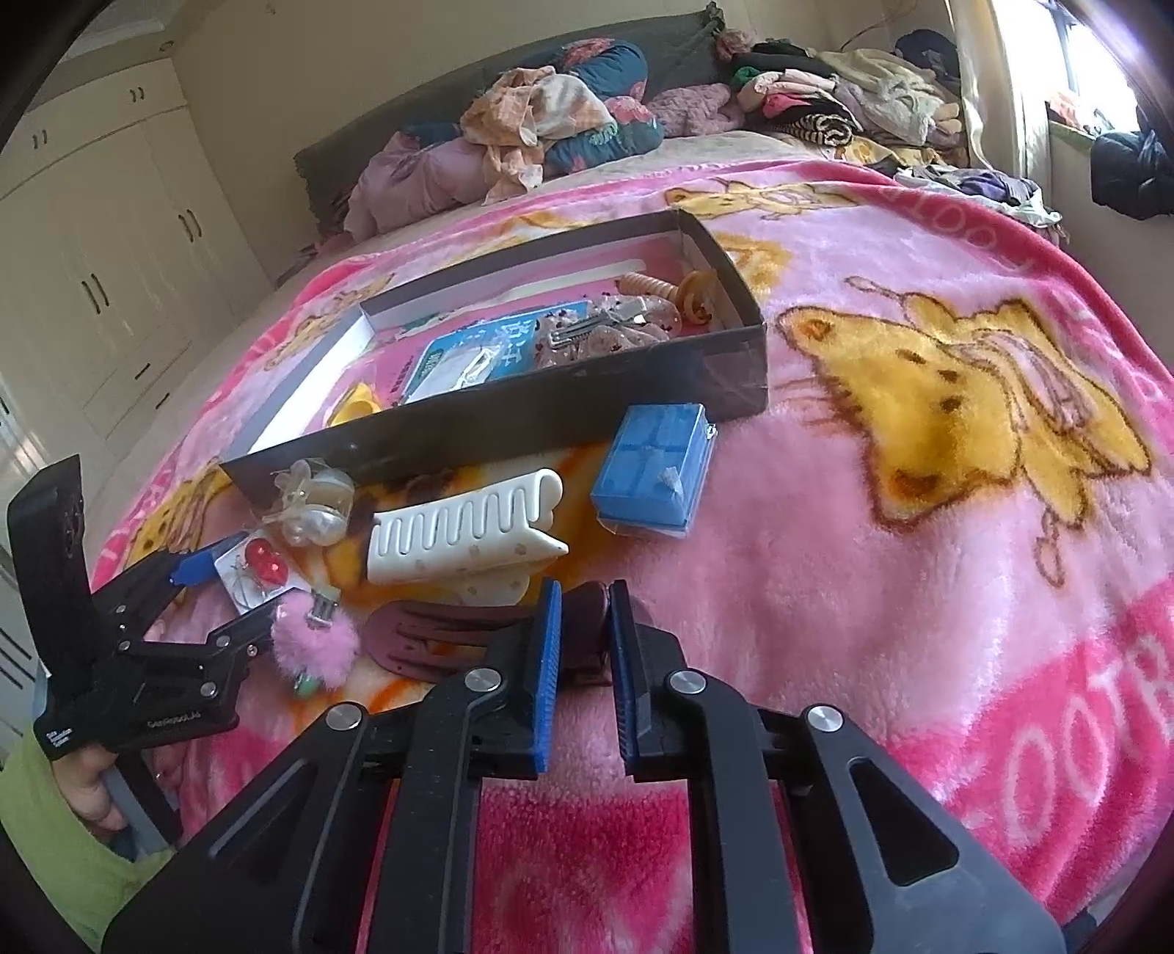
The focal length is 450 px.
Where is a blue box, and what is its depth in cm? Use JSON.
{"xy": [650, 481], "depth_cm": 13.8}
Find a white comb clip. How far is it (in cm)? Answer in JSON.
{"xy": [478, 544], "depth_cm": 13.9}
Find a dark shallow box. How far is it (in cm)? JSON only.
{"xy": [569, 405], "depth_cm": 17.3}
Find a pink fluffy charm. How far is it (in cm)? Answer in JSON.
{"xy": [315, 637], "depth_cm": 13.3}
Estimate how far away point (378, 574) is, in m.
0.15
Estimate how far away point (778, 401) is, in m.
0.17
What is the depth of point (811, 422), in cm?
15.8
